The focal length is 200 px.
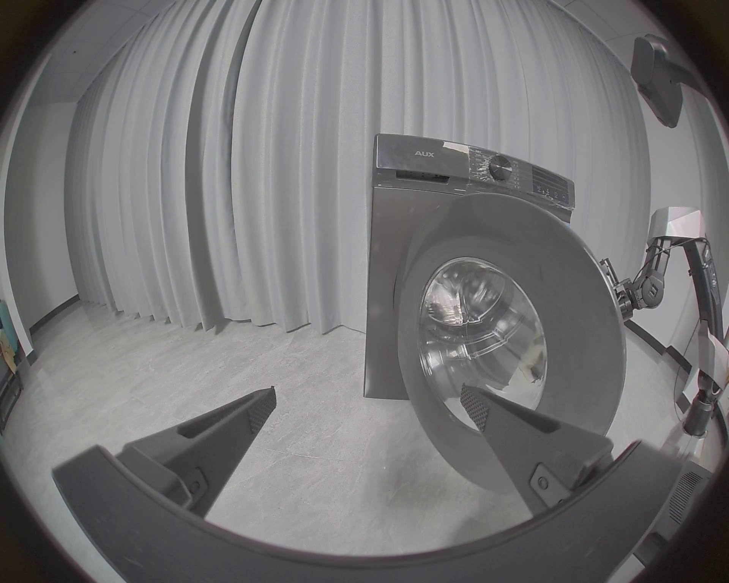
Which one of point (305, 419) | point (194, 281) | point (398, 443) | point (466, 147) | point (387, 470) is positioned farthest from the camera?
point (194, 281)

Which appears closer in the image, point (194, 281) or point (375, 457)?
point (375, 457)

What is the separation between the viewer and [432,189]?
40.2 cm

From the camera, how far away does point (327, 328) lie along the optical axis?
105.3 cm

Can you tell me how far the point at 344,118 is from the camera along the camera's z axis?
0.712m

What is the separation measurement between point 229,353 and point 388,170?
1.067 meters

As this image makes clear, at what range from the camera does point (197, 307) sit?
2.871 ft

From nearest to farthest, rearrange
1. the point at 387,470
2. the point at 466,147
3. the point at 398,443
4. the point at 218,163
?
the point at 466,147 → the point at 387,470 → the point at 398,443 → the point at 218,163

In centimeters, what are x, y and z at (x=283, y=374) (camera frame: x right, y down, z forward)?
(-35.7, 36.9, 79.9)

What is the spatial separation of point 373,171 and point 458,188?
197 mm

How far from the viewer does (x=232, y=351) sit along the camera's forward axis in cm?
89.1

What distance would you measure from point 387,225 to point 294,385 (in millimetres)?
711

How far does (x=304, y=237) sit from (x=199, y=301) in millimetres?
660

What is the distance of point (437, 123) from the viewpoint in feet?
2.363

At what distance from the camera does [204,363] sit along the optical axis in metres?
0.782

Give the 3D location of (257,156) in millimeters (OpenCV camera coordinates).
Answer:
(-515, -651, 770)

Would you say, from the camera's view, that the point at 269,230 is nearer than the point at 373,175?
No

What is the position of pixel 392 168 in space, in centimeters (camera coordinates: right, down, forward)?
(6.1, -26.5, 38.3)

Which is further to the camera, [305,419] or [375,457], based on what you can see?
[305,419]

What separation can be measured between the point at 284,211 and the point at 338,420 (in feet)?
2.980

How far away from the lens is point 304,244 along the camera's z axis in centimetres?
90.9

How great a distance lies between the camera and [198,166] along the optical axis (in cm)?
69.7

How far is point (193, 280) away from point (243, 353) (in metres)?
0.450
